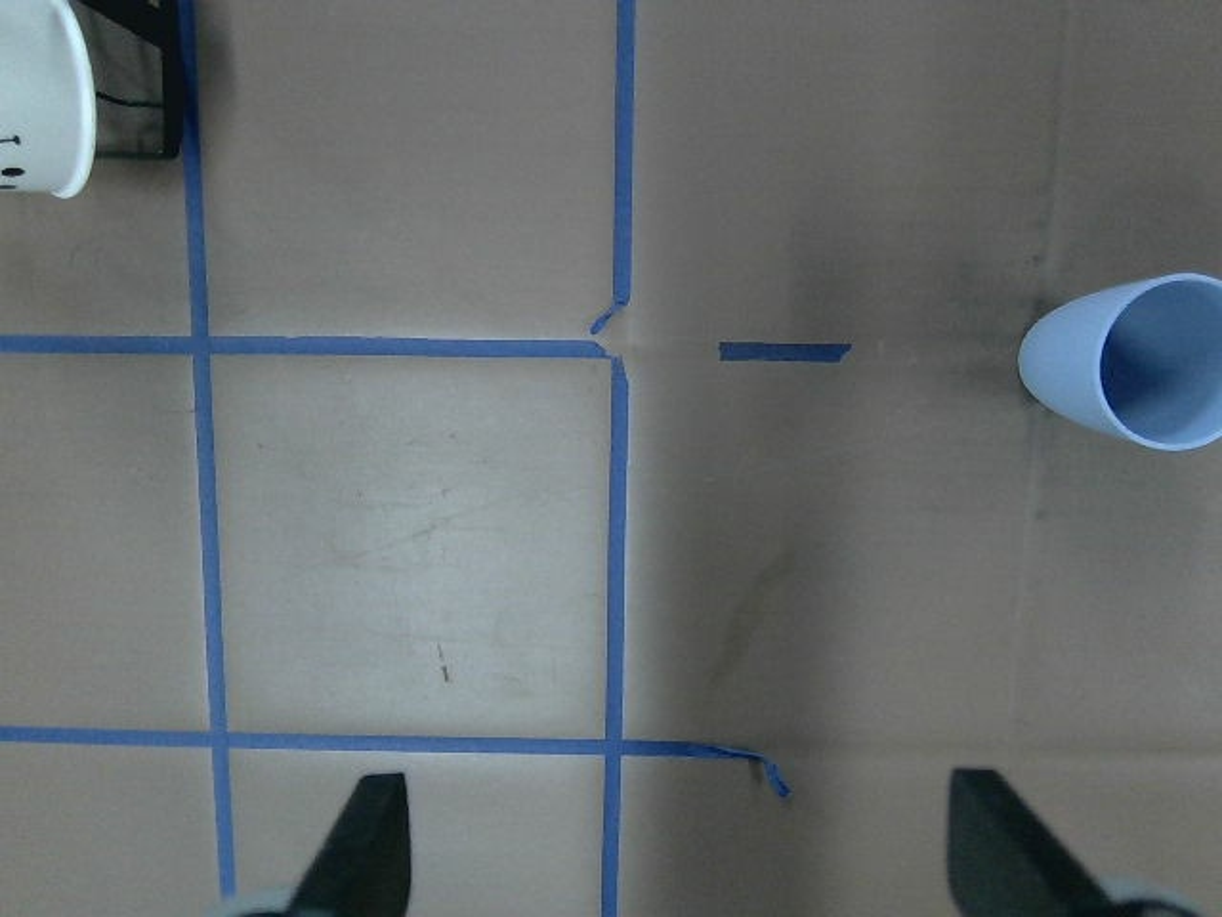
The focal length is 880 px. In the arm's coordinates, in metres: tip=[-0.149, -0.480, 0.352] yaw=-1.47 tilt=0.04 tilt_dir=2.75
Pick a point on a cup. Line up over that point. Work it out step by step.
Cup: at (1127, 362)
Going straight down, the gripper lands at: (648, 477)
Error right in the picture ≈ 0.262 m
Error up in the picture ≈ 0.064 m
Picture right, in the arm's axes = (cos(yaw), sin(yaw)) = (cos(-1.47), sin(-1.47)) = (0.101, -0.995)
Picture up, in the arm's axes = (-sin(yaw), cos(yaw)) = (0.995, 0.101)
Move = error right · picture right + error up · picture up = 0.262 · (0.101, -0.995) + 0.064 · (0.995, 0.101) = (0.090, -0.254) m
Target = tip + move = (-0.149, -0.480) + (0.090, -0.254) = (-0.059, -0.734) m
Length of the move = √(0.090² + (-0.254)²) = 0.269 m
Already lined up (within 0.02 m)? 0.269 ≥ 0.02, so no
